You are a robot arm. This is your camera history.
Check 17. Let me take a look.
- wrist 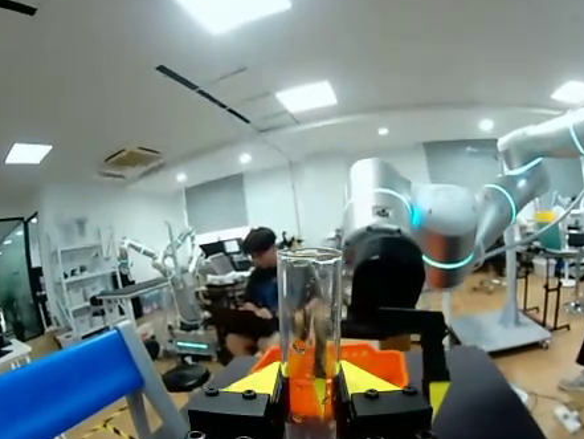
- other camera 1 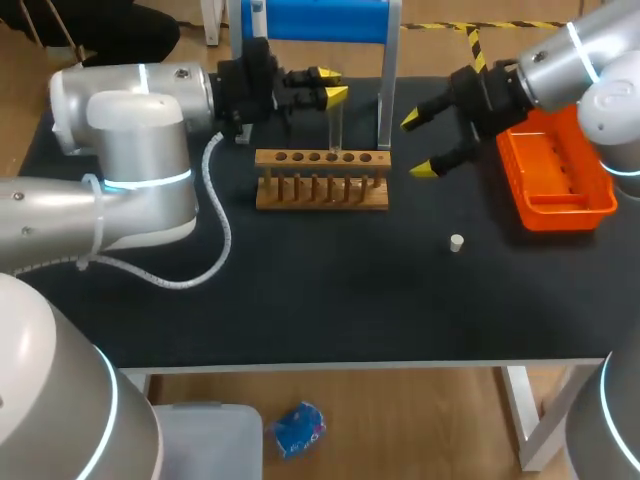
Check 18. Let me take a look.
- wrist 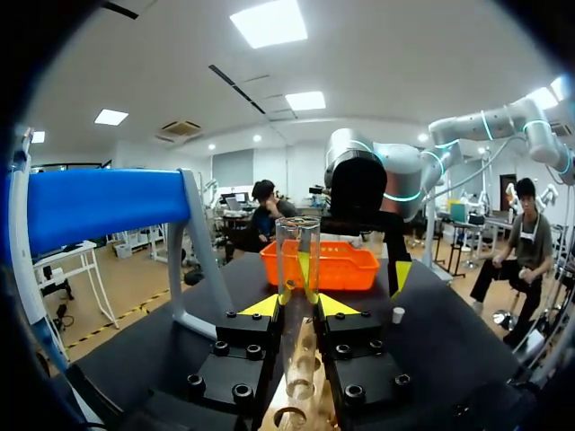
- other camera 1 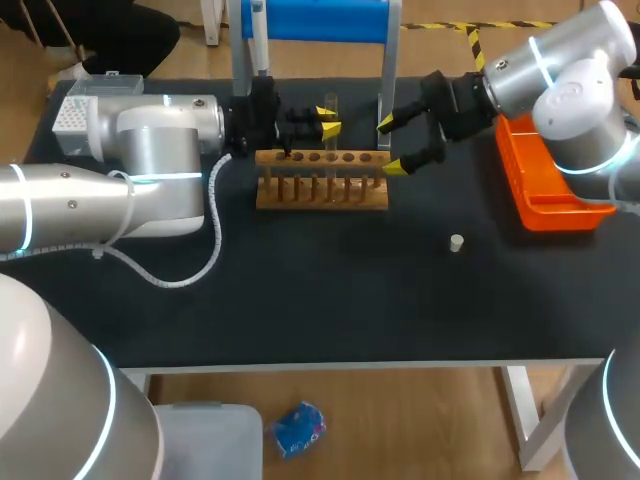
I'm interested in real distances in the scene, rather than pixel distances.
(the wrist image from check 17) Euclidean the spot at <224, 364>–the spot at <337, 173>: 3.9m
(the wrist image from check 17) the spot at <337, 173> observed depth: 5.2m
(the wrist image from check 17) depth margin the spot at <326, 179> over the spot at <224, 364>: 3.0m
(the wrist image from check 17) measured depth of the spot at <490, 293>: 3.0m
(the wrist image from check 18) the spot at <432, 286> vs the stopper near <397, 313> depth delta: 0.1m
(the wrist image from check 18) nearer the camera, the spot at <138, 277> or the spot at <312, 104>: the spot at <138, 277>
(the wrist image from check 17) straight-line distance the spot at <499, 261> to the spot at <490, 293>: 0.9m
